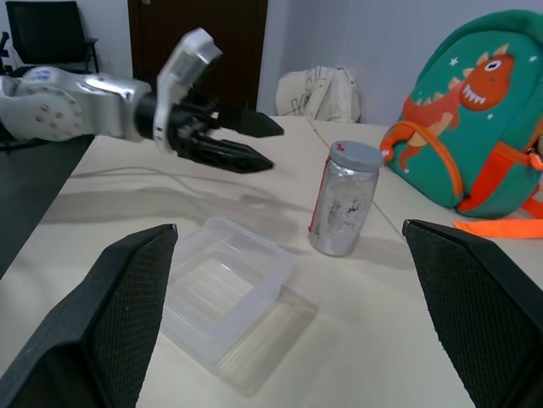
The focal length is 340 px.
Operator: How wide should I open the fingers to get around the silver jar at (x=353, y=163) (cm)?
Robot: 5.4
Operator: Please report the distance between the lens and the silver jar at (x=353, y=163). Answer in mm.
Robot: 312
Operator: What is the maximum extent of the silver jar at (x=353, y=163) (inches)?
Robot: 4.8
